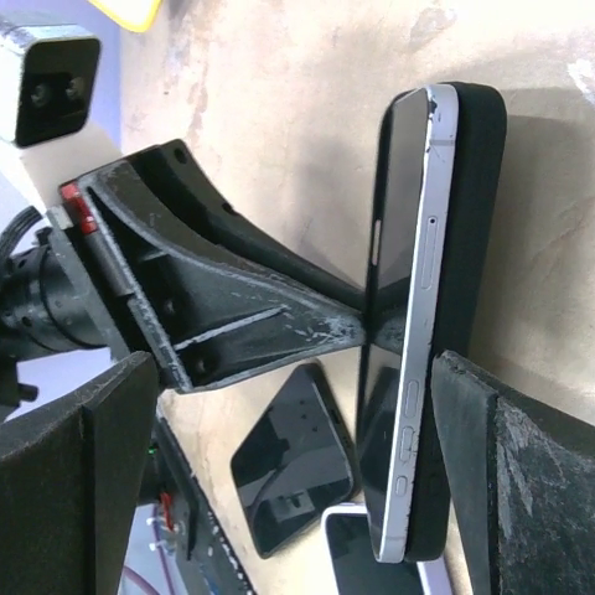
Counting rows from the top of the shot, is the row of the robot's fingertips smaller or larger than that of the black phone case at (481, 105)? larger
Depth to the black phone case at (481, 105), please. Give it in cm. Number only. 13.3
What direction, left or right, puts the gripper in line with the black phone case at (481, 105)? right
